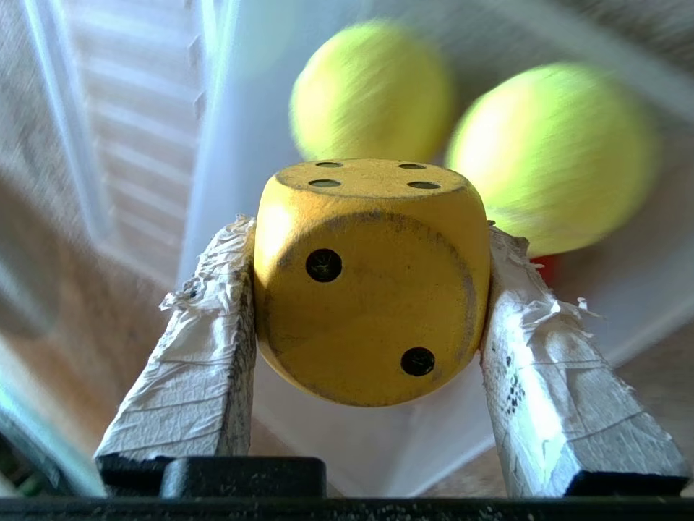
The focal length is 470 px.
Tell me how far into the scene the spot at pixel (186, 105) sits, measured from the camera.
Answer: It's roughly 335 millimetres from the lens.
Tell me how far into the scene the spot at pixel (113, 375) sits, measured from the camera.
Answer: It's roughly 662 millimetres from the lens.
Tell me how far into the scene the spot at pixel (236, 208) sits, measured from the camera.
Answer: It's roughly 350 millimetres from the lens.
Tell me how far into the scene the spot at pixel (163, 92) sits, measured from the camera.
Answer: It's roughly 344 millimetres from the lens.
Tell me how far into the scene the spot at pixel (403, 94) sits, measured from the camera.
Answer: It's roughly 187 millimetres from the lens.
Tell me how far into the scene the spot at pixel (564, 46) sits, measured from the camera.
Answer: It's roughly 195 millimetres from the lens.
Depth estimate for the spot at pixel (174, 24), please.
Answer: Its depth is about 309 millimetres.
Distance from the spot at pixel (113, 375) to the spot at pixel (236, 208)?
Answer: 456 millimetres or so.
